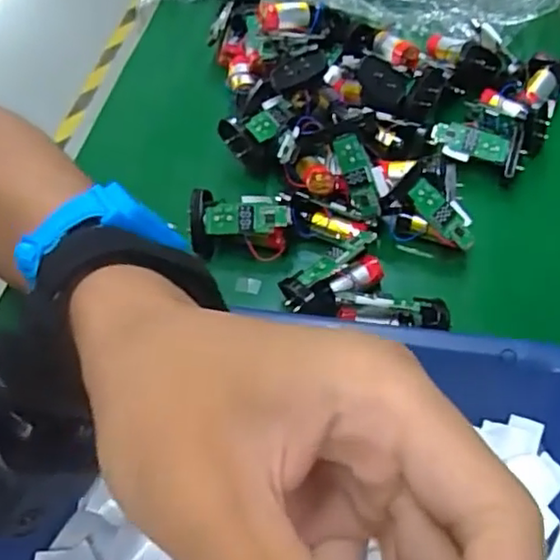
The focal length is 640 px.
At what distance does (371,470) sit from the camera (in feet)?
0.465

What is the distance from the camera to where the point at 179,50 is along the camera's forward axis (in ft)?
1.542

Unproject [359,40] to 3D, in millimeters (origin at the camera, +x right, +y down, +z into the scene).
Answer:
(49, -147, 379)

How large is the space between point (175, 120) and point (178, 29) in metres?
0.070

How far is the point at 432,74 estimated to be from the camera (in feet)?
1.165

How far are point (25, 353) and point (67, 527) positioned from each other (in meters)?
0.095

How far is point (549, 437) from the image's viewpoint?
268 millimetres

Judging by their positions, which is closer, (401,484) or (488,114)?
(401,484)

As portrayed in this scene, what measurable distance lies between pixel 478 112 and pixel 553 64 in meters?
0.065

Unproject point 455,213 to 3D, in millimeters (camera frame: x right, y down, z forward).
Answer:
(91, -34, 318)

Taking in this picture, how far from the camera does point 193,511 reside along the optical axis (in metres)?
0.140

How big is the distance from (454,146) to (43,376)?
242 millimetres

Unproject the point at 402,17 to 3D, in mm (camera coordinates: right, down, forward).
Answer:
(85, -183, 423)

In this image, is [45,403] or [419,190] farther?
[419,190]

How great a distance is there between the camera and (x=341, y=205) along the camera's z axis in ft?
1.073

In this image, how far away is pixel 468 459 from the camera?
12.8 cm

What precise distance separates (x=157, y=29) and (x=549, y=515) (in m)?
0.412

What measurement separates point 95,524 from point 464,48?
1.028ft

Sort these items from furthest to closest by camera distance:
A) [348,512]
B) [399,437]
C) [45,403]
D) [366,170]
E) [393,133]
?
[393,133], [366,170], [45,403], [348,512], [399,437]

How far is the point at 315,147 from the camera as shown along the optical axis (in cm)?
35.0

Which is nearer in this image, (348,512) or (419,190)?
(348,512)

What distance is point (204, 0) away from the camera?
446 mm

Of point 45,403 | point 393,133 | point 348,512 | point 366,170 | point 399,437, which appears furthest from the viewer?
point 393,133
